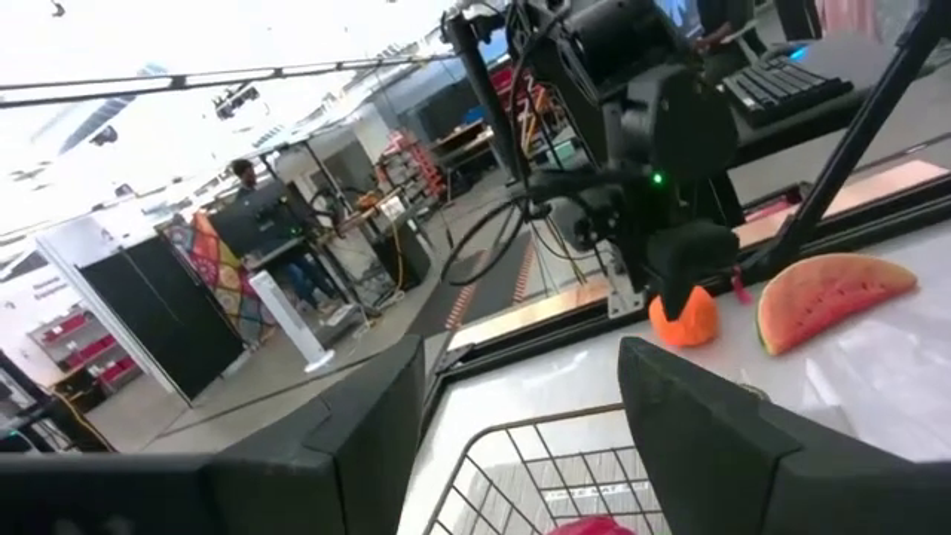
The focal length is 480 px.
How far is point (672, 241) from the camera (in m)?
0.375
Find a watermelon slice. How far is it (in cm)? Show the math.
Pixel: (834, 284)
Endpoints: (813, 257), (843, 318)
Size in the image = sqrt((843 - 813)^2 + (318 - 257)^2) = 68 px
Physical size: about 6.6 cm
Depth = focal length * physical size / size in the image = 480 * 6.6 / 68 = 46.6 cm
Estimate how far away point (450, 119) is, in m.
5.110
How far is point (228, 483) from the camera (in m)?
0.037
